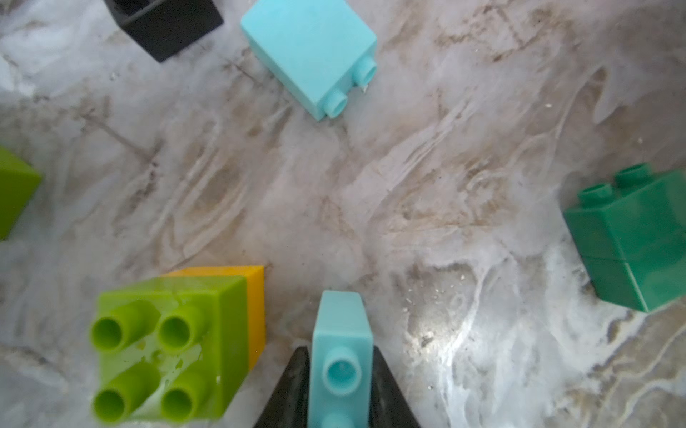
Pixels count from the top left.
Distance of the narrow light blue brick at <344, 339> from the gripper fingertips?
40 millimeters

